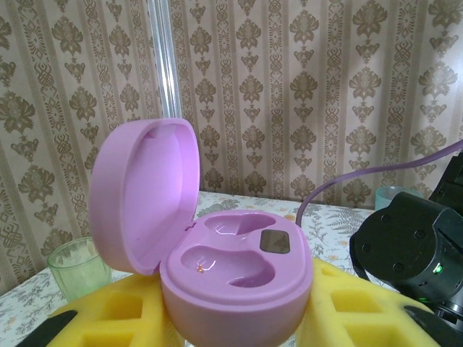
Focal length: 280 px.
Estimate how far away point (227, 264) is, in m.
0.084
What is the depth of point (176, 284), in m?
0.072
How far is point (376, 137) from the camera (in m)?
0.672
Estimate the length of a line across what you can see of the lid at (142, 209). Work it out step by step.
Physical size ≈ 4.2 cm
Endpoints: (140, 273), (147, 120)
Size in the image = √((147 − 140)² + (273 − 120)²) = 153 px
